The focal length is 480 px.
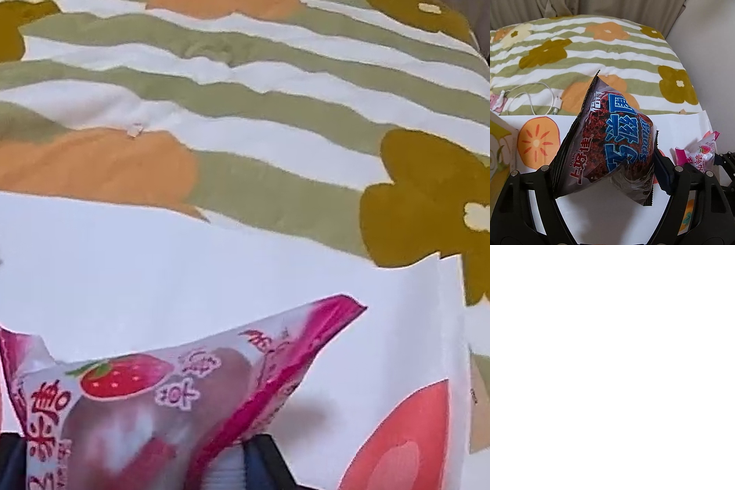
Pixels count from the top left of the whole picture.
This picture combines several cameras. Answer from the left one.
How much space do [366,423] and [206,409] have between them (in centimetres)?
7.9

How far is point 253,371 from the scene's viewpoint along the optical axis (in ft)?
0.334

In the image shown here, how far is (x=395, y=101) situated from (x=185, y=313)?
0.529 m

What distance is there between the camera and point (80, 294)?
16.2cm

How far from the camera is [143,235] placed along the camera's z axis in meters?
0.180

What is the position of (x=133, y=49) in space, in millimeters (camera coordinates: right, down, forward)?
(-130, -259, 583)

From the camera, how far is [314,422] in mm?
150

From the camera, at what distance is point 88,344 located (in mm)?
151

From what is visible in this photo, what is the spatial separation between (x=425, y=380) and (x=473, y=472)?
25.4 centimetres

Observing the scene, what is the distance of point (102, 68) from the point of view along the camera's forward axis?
0.546 metres

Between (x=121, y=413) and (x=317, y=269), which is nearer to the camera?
(x=121, y=413)

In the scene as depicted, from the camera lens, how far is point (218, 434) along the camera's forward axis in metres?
0.095

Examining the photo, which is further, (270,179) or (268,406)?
(270,179)

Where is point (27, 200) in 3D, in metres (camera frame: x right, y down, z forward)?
(-0.088, -0.021, 0.185)

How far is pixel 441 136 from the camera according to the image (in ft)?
1.843

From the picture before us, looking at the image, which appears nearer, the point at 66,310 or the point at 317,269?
the point at 66,310

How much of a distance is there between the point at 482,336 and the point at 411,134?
10.28 inches
